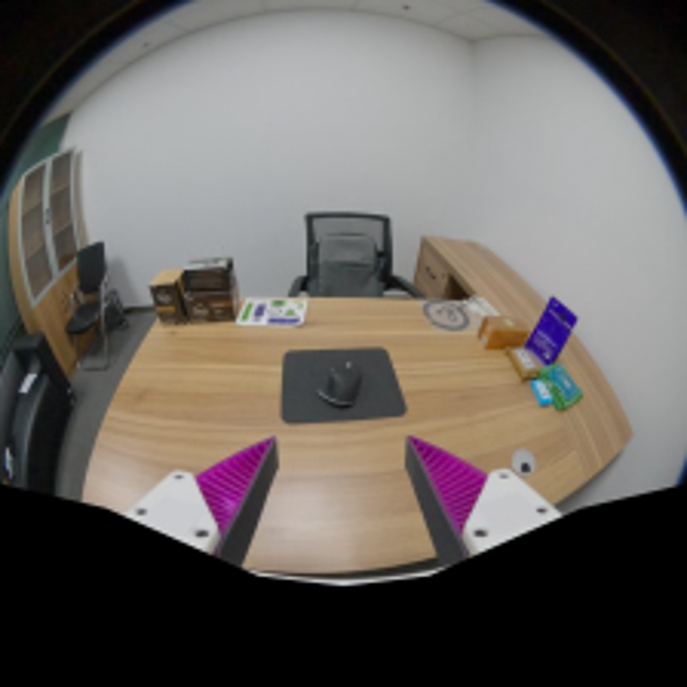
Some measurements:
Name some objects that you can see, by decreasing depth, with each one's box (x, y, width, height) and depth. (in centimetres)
wooden cabinet: [414, 239, 58, 62]; 139.0 cm
black office chair: [288, 212, 135, 85]; 115.4 cm
white printed paper: [463, 294, 37, 25]; 86.6 cm
white printed paper: [236, 297, 71, 28]; 77.0 cm
brown cardboard box: [184, 282, 55, 40]; 66.9 cm
brown cardboard box: [478, 316, 53, 34]; 66.7 cm
purple box: [524, 297, 53, 68]; 62.2 cm
brown cardboard box: [150, 270, 37, 55]; 61.0 cm
black mouse pad: [282, 350, 123, 73]; 60.2 cm
blue packet: [531, 380, 21, 28]; 56.3 cm
green packet: [540, 362, 43, 49]; 56.1 cm
black computer mouse: [319, 362, 43, 46]; 54.1 cm

